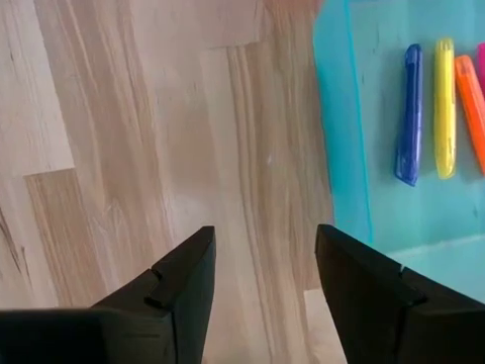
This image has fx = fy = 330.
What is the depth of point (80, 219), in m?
0.208
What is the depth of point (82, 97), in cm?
19.5
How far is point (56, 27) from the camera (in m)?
0.187
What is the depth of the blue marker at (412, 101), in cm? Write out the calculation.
Physical size ≈ 8.5 cm
Edges: (405, 182), (418, 44)
Size in pixels = √((418 − 405)² + (182 − 44)²) = 139 px
Depth = focal length × physical size / size in pixels = 330 × 8.5 / 139 = 20.2 cm
